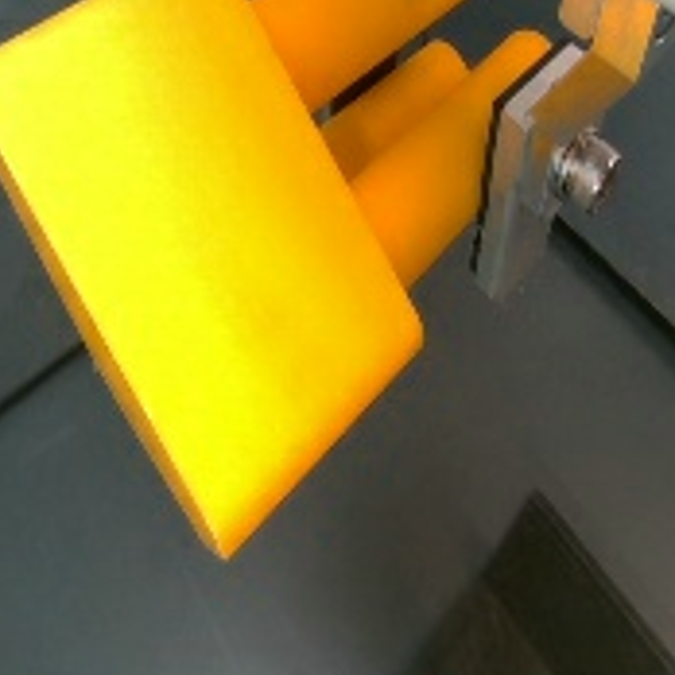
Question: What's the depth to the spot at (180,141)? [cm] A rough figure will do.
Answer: 9 cm

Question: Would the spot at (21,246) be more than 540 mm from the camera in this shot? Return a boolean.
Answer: False

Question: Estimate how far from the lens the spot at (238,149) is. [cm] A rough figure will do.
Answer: 9 cm

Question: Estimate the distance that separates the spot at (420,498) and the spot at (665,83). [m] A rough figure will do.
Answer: 0.21 m

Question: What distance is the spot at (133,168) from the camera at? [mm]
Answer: 90 mm

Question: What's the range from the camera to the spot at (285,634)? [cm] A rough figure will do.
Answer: 28 cm

